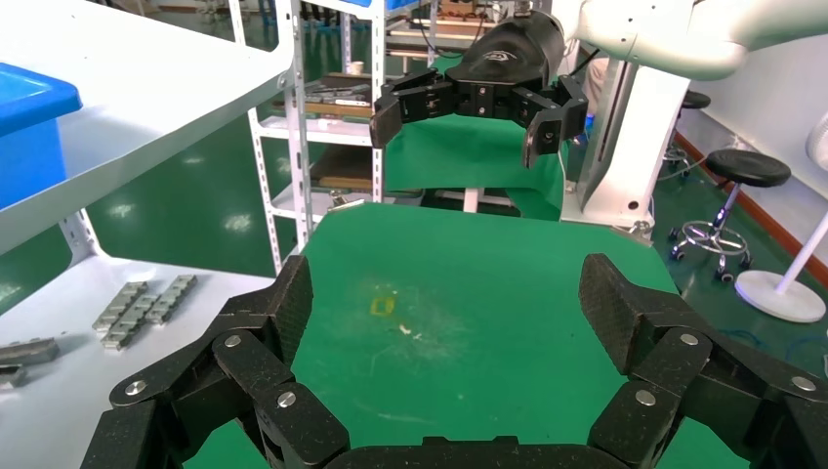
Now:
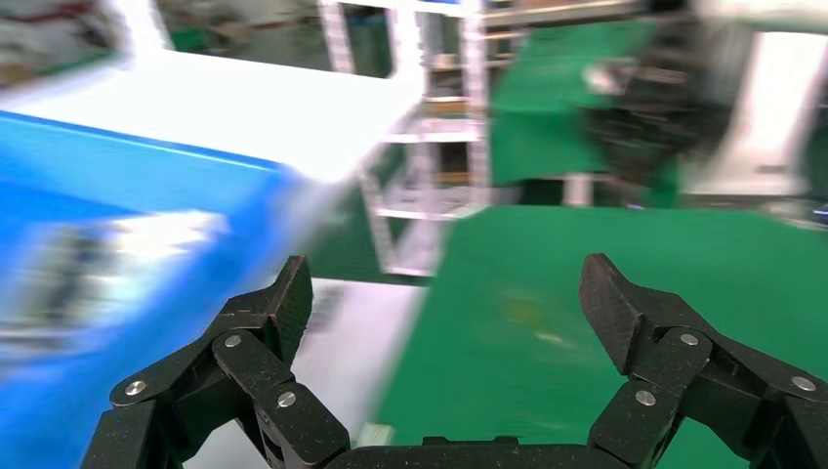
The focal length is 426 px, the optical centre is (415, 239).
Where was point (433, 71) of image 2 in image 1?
[345, 76]
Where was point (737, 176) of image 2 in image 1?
[608, 209]
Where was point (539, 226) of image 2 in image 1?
[416, 225]
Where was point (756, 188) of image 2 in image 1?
[622, 221]
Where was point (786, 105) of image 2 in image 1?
[647, 150]
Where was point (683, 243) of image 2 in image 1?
[546, 250]
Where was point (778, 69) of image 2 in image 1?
[642, 119]
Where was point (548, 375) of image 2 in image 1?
[398, 368]
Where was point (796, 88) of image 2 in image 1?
[654, 137]
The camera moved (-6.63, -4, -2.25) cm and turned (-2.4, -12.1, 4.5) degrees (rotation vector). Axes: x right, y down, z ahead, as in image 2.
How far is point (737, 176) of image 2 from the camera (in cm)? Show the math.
Same point in image 1: (608, 209)
Lens distortion: small
Without the rotation = (608, 209) rotated by (2.4, 12.1, -4.5) degrees = (727, 165)
Disparity in y = 165 - 176 = -11 px
Pixels from centre = 165 - 239 = -74 px
Depth = (focal length · move down - pixels from centre · move ahead) / disparity = (426 · (-4) - (-74) · (-2.25)) / (-11) = (-1704 - 166.5) / (-11) = -1870.5 / (-11) = 170.0 cm
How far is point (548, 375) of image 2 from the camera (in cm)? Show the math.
Same point in image 1: (398, 368)
Lens distortion: small
Without the rotation = (398, 368) rotated by (2.4, 12.1, -4.5) degrees = (498, 348)
Disparity in x = 498 - 548 = -50 px
Pixels from centre = 498 - 415 = 83 px
Depth = (focal length · move right - pixels from centre · move ahead) / disparity = (426 · (-6.63) - 83 · (-2.25)) / (-50) = (-2824.38 - (-186.75)) / (-50) = -2637.63 / (-50) = 52.8 cm
